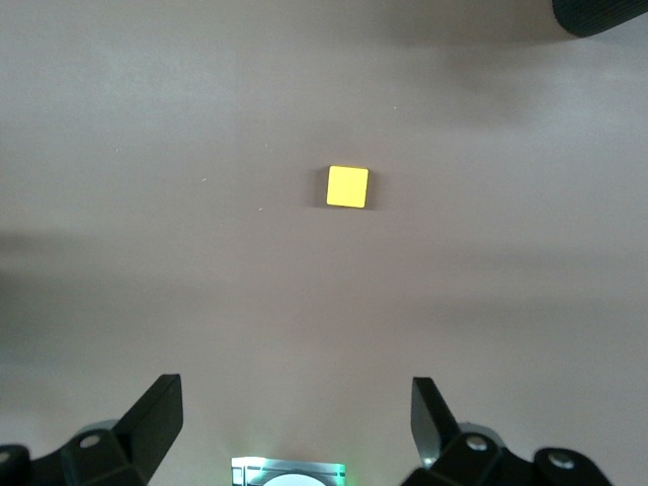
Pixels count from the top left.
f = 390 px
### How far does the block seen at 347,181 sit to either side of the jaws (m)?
0.042 m to the right.

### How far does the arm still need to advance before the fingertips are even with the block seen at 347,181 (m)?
Roughly 0.362 m.

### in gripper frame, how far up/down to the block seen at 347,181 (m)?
0.101 m up.

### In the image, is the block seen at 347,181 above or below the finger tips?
Above.

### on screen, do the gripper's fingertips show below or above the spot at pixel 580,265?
Below.

